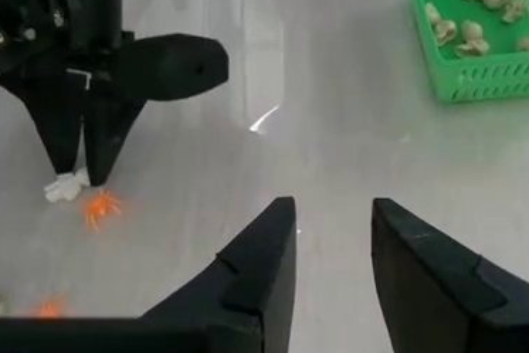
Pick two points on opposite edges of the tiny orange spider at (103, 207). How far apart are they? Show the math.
True size ≈ 2.4 cm
Edges: (86, 222), (114, 198)
Size in pixels = sqrt((114 - 86)^2 + (222 - 198)^2) = 37 px
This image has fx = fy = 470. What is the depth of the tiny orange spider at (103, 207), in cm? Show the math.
Distance = focal length * true size / size in pixels = 470 * 2.4 / 37 = 30.5 cm
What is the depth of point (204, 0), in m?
0.436
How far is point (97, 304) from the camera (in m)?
0.281
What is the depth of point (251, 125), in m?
0.345
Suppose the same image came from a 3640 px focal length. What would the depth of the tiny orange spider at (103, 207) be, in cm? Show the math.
Distance = focal length * true size / size in pixels = 3640 * 2.4 / 37 = 236.1 cm
